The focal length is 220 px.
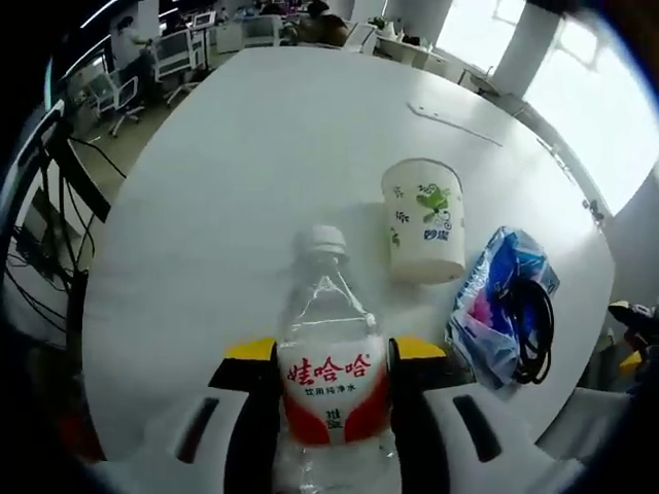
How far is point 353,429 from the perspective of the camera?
0.207 ft

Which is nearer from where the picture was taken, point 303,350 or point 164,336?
point 303,350

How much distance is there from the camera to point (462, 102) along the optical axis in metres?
0.52

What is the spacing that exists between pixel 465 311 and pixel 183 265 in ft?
0.71

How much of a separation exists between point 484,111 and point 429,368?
35.52 inches

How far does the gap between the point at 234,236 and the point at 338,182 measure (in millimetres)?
108

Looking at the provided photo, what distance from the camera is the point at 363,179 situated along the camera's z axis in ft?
0.70

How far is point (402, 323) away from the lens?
5.78 inches

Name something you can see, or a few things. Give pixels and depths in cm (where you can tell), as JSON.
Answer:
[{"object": "white paper cup", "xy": [424, 218], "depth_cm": 12.9}, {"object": "blue plastic bag", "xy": [489, 298], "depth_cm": 13.9}, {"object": "black cable coil", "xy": [530, 324]}, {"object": "clear water bottle", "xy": [327, 298]}]

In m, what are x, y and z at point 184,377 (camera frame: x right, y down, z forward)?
(-0.102, 0.089, 0.099)

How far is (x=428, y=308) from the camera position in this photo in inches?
6.14

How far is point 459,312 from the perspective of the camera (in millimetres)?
136

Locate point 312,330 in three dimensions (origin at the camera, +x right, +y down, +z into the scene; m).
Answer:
(-0.010, 0.035, 0.084)

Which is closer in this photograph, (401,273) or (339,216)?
(401,273)

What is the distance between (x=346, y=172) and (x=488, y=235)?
0.18m

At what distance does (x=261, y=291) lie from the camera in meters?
0.14

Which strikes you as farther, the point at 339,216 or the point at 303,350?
the point at 339,216

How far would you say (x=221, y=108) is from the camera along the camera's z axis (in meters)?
0.25
